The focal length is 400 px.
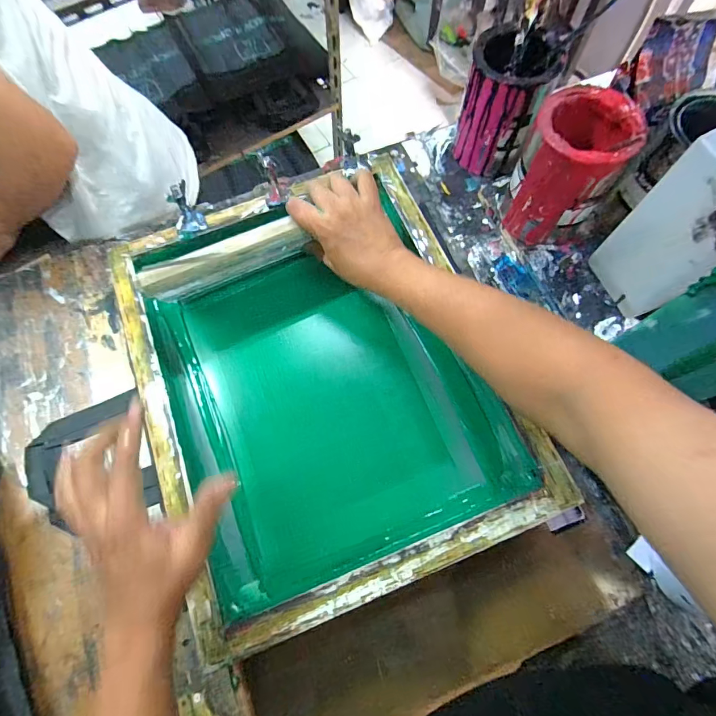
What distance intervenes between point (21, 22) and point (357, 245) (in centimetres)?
48.9

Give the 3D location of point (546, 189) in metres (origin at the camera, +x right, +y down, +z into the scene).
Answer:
(0.213, -0.190, 0.450)

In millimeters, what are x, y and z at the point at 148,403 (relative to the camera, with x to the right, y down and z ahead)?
(-235, 51, 448)

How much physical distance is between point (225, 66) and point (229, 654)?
1.40 metres

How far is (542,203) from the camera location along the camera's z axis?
470 millimetres

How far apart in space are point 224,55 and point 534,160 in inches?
45.98

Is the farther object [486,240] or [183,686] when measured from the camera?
[486,240]

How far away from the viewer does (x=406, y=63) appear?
1.88 meters

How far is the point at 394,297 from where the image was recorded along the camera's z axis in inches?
16.61

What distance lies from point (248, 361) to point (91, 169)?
388 mm

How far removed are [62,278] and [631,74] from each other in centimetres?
76.9

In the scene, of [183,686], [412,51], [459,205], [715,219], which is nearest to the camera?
[715,219]

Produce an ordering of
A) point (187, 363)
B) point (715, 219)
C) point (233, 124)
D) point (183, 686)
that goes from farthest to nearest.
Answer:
point (233, 124) > point (187, 363) > point (183, 686) > point (715, 219)

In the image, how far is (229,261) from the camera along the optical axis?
44.2cm

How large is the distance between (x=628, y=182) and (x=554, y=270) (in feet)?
0.42

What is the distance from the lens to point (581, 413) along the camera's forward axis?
29.3cm

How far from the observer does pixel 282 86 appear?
110.0 centimetres

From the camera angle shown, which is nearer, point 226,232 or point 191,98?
point 226,232

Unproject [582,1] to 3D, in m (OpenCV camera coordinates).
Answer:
(0.892, -1.415, 1.585)

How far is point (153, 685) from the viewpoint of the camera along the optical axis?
0.28m

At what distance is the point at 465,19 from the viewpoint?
63.08 inches

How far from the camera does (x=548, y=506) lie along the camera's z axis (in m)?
0.41

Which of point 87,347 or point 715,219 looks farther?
point 87,347
